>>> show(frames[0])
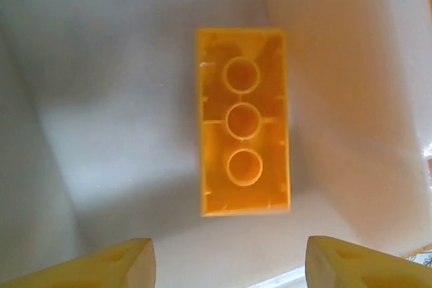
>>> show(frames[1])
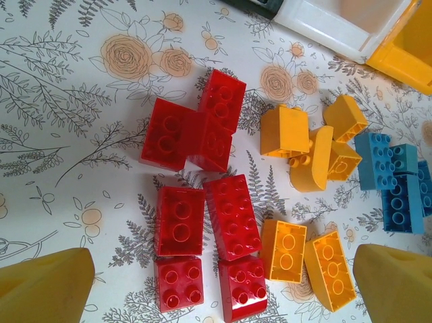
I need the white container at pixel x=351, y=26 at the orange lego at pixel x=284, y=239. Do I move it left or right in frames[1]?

Left.

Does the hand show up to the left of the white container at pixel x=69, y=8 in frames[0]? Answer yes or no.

No.

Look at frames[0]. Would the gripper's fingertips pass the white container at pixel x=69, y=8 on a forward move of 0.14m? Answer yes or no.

Yes.

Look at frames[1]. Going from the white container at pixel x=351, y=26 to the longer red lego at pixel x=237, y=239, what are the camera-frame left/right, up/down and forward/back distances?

Left by 0.122m, down by 0.199m, back by 0.061m.

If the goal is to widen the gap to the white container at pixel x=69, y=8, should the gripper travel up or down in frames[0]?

Down.

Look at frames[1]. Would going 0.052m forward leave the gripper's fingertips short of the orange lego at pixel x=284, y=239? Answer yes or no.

Yes.

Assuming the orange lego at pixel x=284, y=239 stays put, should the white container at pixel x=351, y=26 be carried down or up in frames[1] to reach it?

Down.

